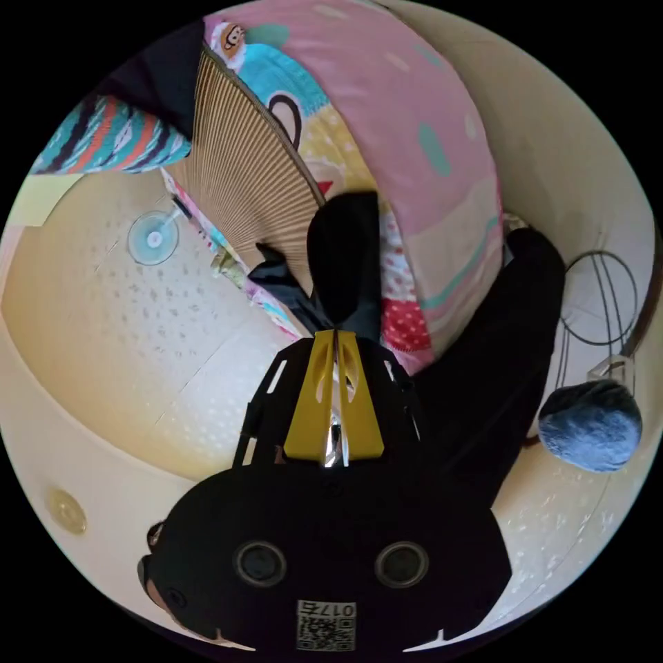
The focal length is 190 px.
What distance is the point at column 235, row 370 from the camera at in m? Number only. 1.598
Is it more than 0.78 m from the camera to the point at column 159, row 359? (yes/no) Yes
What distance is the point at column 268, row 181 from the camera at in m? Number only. 0.197
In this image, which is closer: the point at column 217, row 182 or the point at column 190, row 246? point at column 217, row 182
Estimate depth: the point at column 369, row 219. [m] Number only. 0.142
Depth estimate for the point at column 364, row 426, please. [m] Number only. 0.067
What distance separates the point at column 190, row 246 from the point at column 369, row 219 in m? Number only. 1.488
